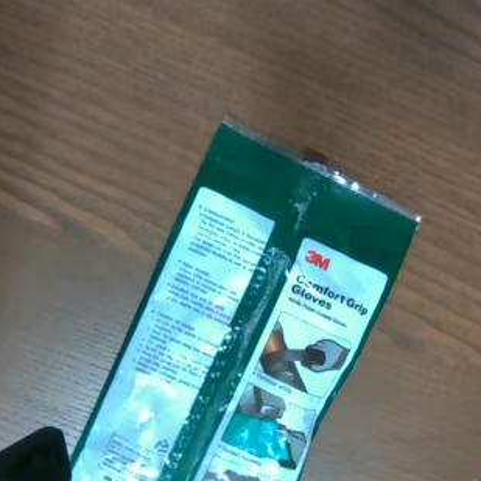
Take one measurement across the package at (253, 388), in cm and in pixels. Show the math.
Real size ≈ 12.9 cm
Endpoints: (128, 333), (322, 418)
Apparent size = √((322 − 128)² + (418 − 333)²) = 212 px
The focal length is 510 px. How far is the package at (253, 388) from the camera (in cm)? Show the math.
Depth = focal length × real size ÷ apparent size = 510 × 12.9 ÷ 212 = 31.0 cm
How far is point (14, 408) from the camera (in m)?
0.312
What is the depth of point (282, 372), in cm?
30.5
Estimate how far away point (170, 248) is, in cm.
30.7
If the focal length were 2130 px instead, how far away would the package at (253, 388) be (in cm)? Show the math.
Depth = focal length × real size ÷ apparent size = 2130 × 12.9 ÷ 212 = 129.6 cm
